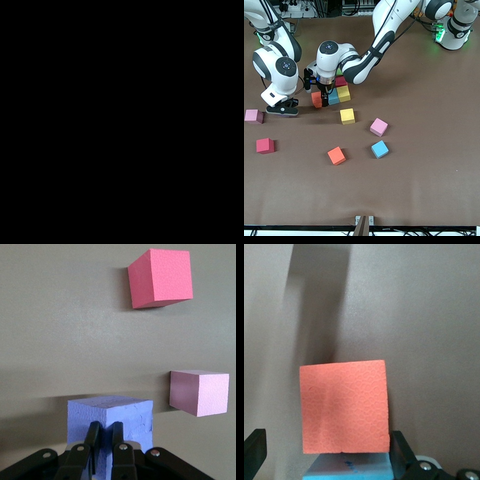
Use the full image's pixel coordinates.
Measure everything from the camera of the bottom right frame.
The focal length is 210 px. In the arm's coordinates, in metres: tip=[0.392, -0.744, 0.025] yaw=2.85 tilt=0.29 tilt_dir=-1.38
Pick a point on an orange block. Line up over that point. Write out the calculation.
Orange block: at (344, 407)
Where the gripper would land: (328, 441)
Error right in the picture: about 0.017 m
Error up in the picture: about 0.027 m
Picture right, in the arm's axes = (cos(yaw), sin(yaw)) = (cos(2.85), sin(2.85)) = (-0.958, 0.287)
Picture up, in the arm's axes = (-sin(yaw), cos(yaw)) = (-0.287, -0.958)
Move = error right * picture right + error up * picture up = 0.017 * (-0.958, 0.287) + 0.027 * (-0.287, -0.958) = (-0.024, -0.021) m
Goal = tip + move = (0.392, -0.744) + (-0.024, -0.021) = (0.368, -0.765) m
Length of the move = sqrt((-0.024)^2 + (-0.021)^2) = 0.032 m
Lined up before the move (within 0.02 m)? 0.032 >= 0.02, so no
